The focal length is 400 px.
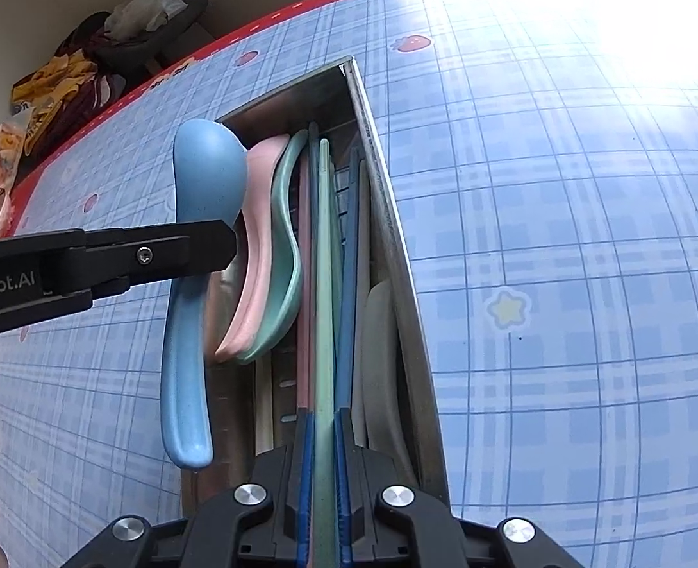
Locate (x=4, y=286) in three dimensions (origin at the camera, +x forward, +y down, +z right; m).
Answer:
(0.060, -0.001, -0.072)

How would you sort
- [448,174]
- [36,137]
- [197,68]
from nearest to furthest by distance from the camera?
[448,174] < [197,68] < [36,137]

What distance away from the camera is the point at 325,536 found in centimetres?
11.2

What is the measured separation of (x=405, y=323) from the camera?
0.391ft

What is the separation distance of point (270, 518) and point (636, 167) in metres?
0.204

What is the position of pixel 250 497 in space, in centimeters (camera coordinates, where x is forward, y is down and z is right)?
(7.2, 4.5, -2.0)

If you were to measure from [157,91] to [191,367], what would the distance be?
0.444m

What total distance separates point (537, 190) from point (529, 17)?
17.0 cm

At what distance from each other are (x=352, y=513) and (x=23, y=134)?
106.9cm

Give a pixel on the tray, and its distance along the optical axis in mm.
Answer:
(391, 224), 135 mm

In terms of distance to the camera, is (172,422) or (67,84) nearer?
(172,422)

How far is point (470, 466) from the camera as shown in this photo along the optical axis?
0.128 meters

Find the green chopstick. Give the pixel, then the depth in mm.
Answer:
(324,301), 145 mm

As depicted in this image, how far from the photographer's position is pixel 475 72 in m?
0.212

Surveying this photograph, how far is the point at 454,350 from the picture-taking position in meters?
0.150

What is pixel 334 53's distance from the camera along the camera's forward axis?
0.280 metres

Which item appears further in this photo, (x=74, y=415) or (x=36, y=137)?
(x=36, y=137)

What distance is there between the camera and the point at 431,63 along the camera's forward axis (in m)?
0.231

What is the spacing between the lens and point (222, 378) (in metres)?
0.161
